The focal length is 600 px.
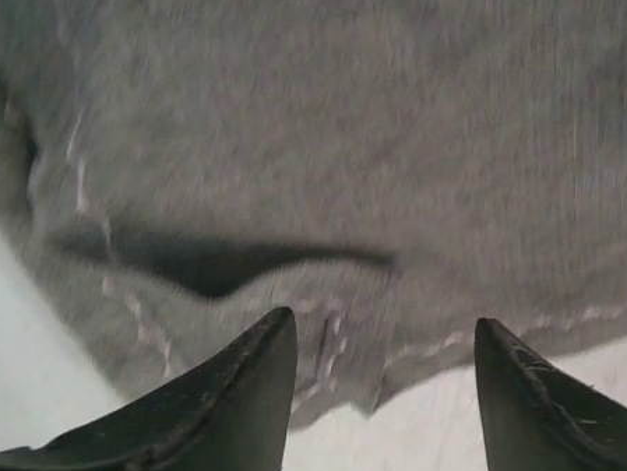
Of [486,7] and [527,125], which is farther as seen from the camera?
[527,125]

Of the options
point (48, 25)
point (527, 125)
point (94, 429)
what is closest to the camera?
point (94, 429)

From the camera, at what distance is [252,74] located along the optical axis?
7.90 inches

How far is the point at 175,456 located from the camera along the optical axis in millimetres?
67

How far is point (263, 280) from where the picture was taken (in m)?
0.24

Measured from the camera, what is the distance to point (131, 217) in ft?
0.71

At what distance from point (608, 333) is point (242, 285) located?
17.5 cm

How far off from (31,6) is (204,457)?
0.495 feet

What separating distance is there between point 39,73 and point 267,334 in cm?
11.5

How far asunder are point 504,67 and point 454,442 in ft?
0.72

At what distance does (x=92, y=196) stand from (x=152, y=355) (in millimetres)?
73

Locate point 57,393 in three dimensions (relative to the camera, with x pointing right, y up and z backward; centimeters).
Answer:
(-10.1, -6.4, -25.2)

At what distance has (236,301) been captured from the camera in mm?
242

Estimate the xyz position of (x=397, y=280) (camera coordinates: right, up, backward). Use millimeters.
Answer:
(37, -20, -259)

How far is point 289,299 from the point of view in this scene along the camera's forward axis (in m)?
0.24

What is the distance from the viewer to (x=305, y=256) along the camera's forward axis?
0.789 ft

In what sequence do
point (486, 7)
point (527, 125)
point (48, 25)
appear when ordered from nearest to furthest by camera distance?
point (48, 25)
point (486, 7)
point (527, 125)

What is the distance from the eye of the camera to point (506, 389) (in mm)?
95

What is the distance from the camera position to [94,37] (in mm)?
185

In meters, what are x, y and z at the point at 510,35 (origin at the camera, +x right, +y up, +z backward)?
(0.072, 0.073, -0.214)

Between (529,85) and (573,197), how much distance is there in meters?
0.06

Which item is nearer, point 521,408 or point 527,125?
point 521,408
